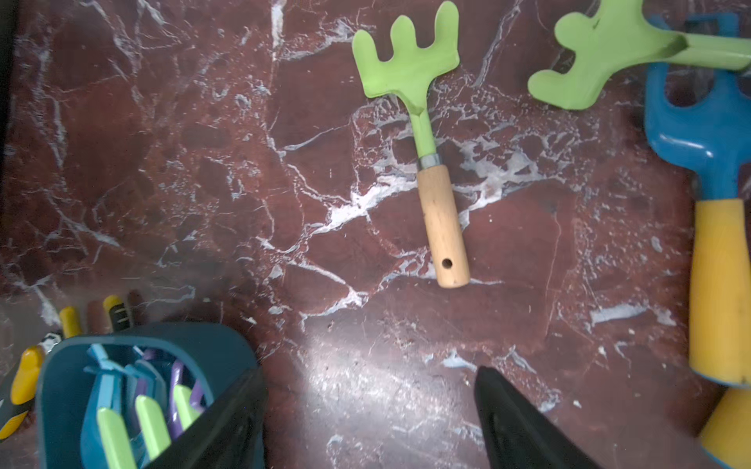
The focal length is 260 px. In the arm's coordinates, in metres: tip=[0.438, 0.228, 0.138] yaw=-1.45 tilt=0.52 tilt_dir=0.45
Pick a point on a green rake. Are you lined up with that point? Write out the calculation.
Green rake: at (427, 142)
Spot straight below the gripper: (397, 302)
Gap right in the picture ~ 0.024 m
Gap up in the picture ~ 0.113 m
Picture right, in the arm's axes = (cos(yaw), sin(yaw)) = (cos(-1.45), sin(-1.45)) = (0.121, -0.993)
Picture up, in the arm's axes = (-sin(yaw), cos(yaw)) = (0.993, 0.121)
Move = gap right * picture right + gap up * picture up = 0.024 * (0.121, -0.993) + 0.113 * (0.993, 0.121) = (0.115, -0.010) m
Target = tip + move = (0.438, 0.228) + (0.115, -0.010) = (0.553, 0.218) m
Length of the move = sqrt(0.115**2 + (-0.010)**2) = 0.115 m
Lined up (within 0.02 m)? 0.115 >= 0.02, so no
